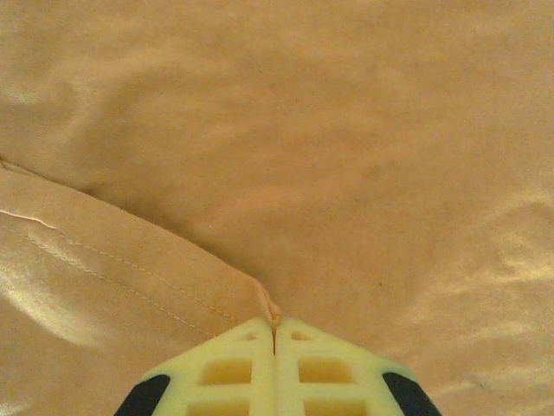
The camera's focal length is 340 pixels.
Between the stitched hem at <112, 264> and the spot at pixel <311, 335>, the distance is 6.5 cm.
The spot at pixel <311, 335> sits 7.9 cm from the camera.
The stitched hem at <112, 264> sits 10.5 cm from the camera.
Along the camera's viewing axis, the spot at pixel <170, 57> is 10.1 cm out.
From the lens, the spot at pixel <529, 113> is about 10.5 cm away.
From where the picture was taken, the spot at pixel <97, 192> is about 10.7 cm away.
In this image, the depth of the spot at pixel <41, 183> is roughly 10.4 cm.
